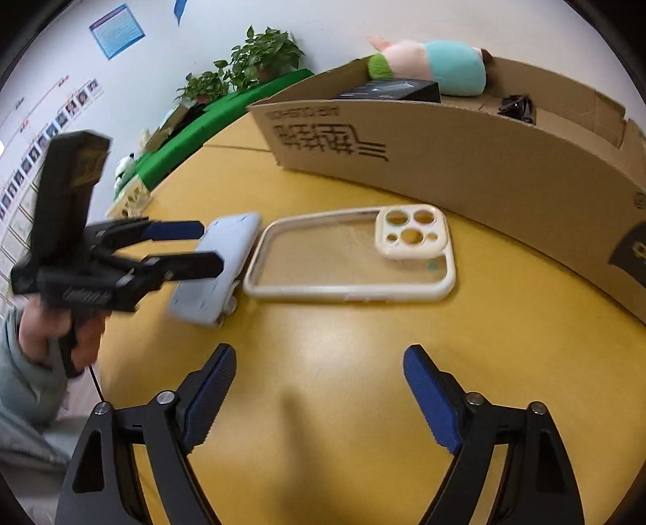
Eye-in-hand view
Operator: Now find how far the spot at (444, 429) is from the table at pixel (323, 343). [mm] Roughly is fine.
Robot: 91 mm
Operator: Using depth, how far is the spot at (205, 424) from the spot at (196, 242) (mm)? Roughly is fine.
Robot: 236 mm
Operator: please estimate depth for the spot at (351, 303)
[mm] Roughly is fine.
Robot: 155 mm
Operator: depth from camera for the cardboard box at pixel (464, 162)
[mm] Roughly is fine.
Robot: 117 mm
